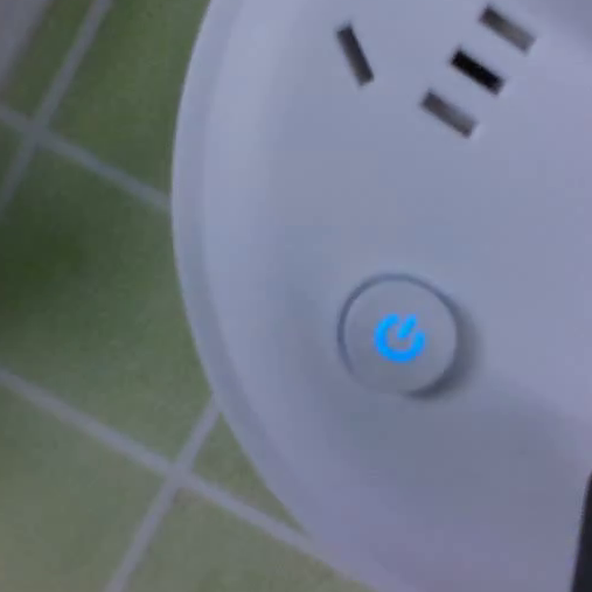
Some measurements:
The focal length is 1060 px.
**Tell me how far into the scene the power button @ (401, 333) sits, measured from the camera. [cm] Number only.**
14.7

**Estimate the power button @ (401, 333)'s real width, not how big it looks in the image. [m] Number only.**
0.016

